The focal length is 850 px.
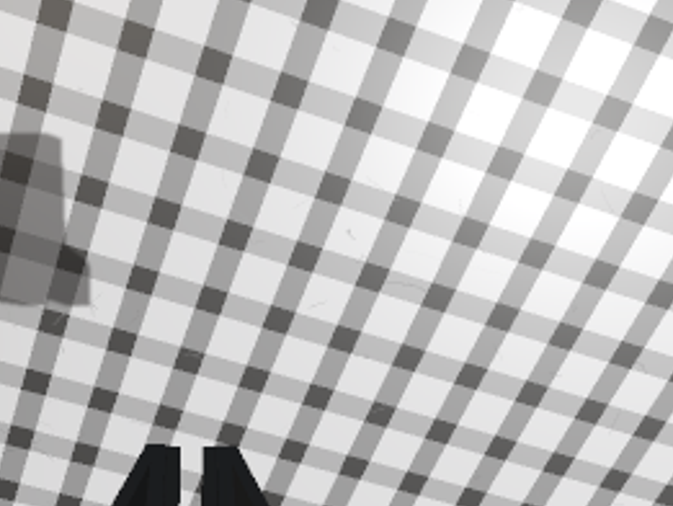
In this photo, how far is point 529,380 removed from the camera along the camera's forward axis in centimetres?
19.3

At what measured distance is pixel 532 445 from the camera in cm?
20.0

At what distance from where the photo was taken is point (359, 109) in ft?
0.540

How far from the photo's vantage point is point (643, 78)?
173 millimetres

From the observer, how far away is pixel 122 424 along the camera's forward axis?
18.0 cm

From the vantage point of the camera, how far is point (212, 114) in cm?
15.9
